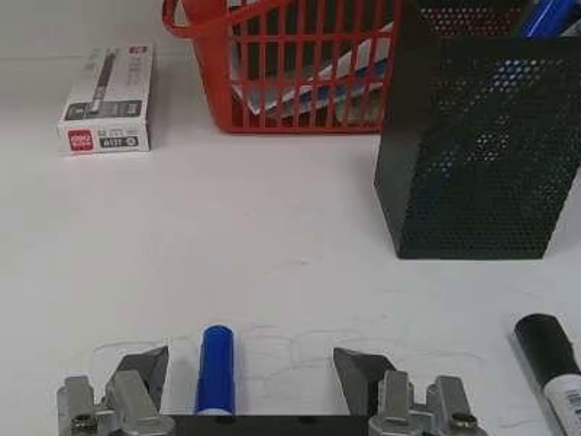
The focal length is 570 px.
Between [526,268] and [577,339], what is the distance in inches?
1.77

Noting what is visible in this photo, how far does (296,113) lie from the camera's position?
0.373 metres

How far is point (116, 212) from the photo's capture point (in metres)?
0.311

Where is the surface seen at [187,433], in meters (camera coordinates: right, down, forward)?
(-0.025, 0.052, 0.132)

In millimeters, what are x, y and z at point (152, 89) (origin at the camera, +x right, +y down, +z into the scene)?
(-102, -95, 413)

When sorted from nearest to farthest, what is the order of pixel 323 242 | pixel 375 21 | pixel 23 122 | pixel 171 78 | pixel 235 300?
pixel 235 300, pixel 323 242, pixel 375 21, pixel 23 122, pixel 171 78

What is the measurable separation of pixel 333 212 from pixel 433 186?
69 mm

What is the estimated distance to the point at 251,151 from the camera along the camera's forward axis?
371 mm

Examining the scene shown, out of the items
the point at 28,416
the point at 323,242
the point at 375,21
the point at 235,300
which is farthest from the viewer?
the point at 375,21

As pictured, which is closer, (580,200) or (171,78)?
(580,200)

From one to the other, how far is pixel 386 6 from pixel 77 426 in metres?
0.287

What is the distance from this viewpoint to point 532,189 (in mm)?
266

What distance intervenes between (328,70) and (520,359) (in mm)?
202

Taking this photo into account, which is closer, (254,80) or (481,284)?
(481,284)

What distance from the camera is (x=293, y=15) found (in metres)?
0.329

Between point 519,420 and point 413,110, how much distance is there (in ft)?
0.435

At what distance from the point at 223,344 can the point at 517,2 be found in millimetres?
213

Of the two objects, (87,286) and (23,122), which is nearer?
(87,286)

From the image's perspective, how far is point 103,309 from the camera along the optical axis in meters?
0.250

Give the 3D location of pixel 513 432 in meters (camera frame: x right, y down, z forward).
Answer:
(0.080, 0.078, 0.212)

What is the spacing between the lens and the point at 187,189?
333mm

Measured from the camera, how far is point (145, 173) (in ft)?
1.140

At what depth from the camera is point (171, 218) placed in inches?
12.18
